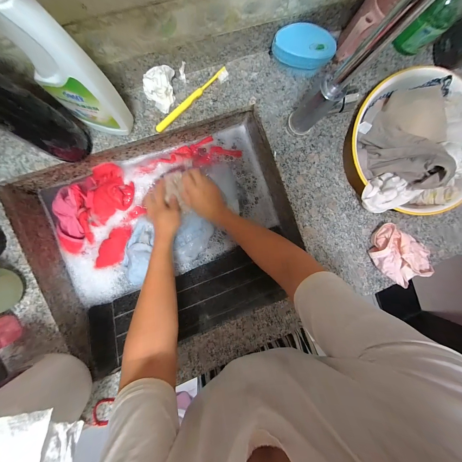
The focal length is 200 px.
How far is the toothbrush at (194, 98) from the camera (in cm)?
37.5
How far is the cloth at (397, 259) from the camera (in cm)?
43.4
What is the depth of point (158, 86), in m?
0.333
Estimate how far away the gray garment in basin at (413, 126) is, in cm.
40.0
